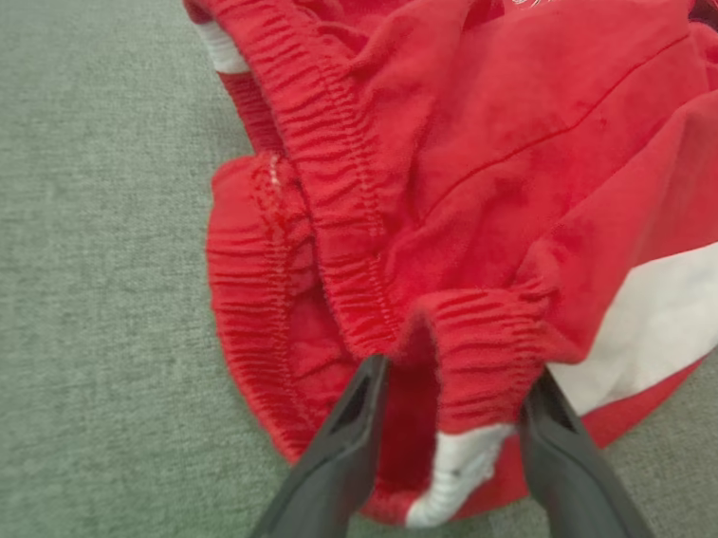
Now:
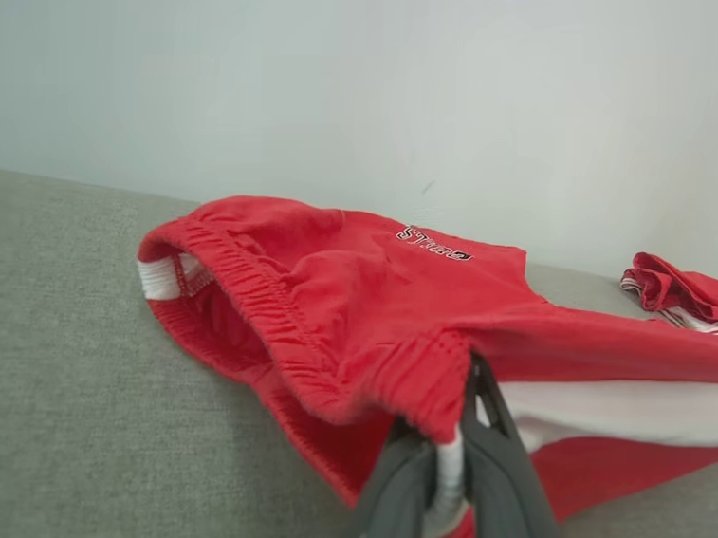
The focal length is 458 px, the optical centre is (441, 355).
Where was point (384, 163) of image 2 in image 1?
out of view
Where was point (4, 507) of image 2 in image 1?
[33, 76]
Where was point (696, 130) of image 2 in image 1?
out of view
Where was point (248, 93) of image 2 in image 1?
out of view
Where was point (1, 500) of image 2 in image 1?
[30, 73]
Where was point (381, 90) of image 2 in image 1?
out of view
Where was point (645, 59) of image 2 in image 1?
out of view
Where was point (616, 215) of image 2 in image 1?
out of view
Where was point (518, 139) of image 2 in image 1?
out of view
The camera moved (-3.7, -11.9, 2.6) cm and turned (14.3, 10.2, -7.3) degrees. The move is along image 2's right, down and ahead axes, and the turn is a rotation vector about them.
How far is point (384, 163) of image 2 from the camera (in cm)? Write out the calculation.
Match in image 1: out of view, so can't triangulate
Depth ≈ 49.2 cm
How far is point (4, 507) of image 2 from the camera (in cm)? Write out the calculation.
Match in image 1: (33, 76)
Lens distortion: too large to triangulate
Depth ≈ 11.7 cm
